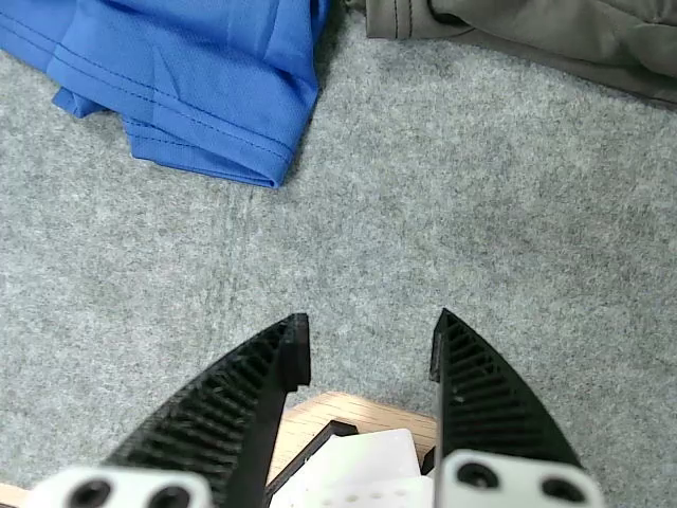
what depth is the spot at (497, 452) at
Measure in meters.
approximately 0.085 meters

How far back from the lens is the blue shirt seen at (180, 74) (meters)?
approximately 0.215 meters

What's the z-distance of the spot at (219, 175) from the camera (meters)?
approximately 0.233 meters

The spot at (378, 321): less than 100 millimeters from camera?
no

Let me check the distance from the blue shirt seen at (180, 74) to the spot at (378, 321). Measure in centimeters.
approximately 14.7 centimeters

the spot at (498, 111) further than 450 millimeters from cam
no

